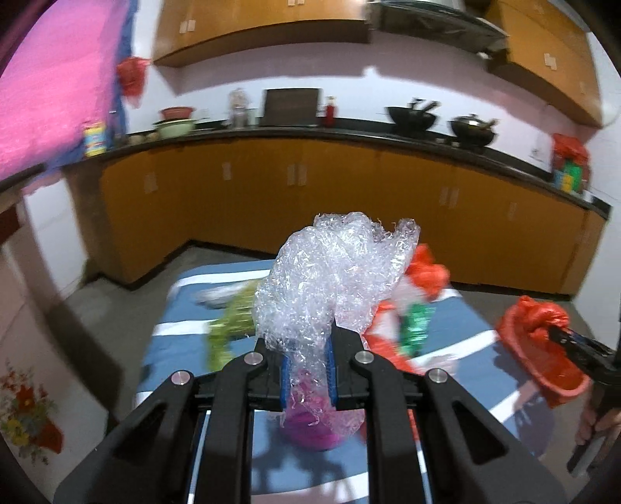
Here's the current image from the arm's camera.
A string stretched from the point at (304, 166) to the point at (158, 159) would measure 32 inches.
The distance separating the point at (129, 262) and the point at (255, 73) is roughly 61 inches.
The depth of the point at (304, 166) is 44 inches.
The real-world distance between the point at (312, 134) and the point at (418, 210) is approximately 25 inches.
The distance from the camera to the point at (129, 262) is 40 inches.
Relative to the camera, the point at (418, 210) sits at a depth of 42 inches.
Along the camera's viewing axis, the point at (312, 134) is 41 inches out.
